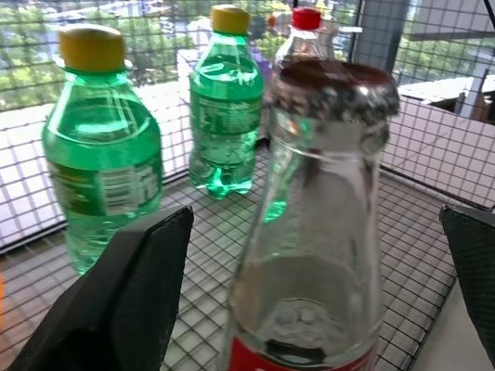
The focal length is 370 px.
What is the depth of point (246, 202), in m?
0.341
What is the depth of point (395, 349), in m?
0.223
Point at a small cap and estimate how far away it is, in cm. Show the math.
Pixel: (230, 19)
Endpoints: (212, 19), (249, 19)
Size in pixels = 249 − 212 = 37 px
Physical size ≈ 2.8 cm
Distance from the camera = focal length × physical size ÷ size in pixels = 370 × 2.8 ÷ 37 = 28.0 cm
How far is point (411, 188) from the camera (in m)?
0.387
